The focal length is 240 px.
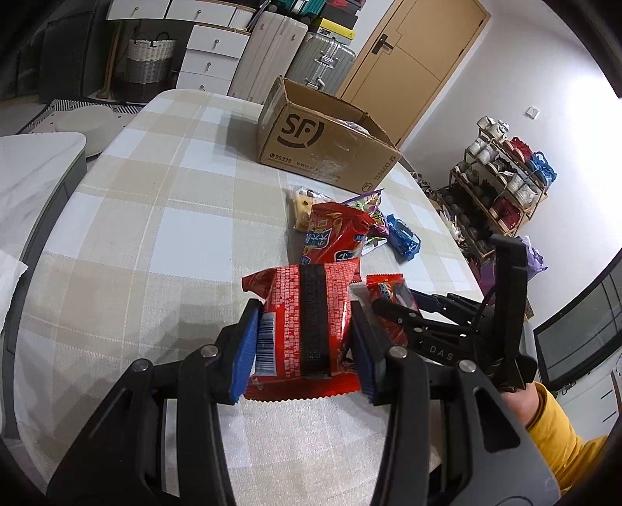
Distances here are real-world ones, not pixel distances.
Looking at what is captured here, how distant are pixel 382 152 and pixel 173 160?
1.117 ft

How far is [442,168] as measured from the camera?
8.006 ft

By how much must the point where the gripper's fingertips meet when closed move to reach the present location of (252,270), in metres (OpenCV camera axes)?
(-0.055, -0.008, 0.117)

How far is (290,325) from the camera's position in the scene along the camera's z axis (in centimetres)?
9.9

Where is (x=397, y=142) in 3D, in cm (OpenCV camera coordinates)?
(131.5, -144.4, 297.4)

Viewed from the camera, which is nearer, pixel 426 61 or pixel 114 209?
pixel 114 209

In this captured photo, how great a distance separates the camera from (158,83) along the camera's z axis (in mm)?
1291

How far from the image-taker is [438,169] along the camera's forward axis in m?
2.486

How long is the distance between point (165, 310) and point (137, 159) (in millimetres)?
226

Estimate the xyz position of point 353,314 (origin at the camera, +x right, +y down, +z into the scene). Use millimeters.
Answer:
(22, 31, 102)

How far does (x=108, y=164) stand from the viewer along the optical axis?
9.05 inches

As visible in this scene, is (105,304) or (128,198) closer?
(105,304)

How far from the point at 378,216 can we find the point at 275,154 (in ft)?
0.627

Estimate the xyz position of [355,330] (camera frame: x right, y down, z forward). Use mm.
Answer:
(21, 35, 92)

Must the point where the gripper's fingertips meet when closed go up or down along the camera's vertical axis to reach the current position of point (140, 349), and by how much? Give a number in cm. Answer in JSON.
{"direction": "down", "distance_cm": 5.0}

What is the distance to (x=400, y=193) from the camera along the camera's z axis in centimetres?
56.6

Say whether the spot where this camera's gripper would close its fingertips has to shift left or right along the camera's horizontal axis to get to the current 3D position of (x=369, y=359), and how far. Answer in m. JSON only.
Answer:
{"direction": "right", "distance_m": 0.022}

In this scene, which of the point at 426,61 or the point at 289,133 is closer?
the point at 289,133

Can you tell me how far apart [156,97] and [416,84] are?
9.976ft

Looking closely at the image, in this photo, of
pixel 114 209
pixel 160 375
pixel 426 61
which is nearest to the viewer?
pixel 160 375

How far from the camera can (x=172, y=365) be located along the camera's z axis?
67 millimetres

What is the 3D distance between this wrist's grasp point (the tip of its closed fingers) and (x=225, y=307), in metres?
0.109

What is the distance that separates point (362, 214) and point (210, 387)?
22.7 centimetres

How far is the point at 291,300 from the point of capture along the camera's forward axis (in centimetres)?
10.6

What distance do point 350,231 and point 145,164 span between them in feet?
0.938

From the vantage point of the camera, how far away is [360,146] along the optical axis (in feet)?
1.210

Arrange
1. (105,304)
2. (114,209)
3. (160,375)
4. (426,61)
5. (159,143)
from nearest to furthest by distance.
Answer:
(160,375)
(105,304)
(114,209)
(159,143)
(426,61)
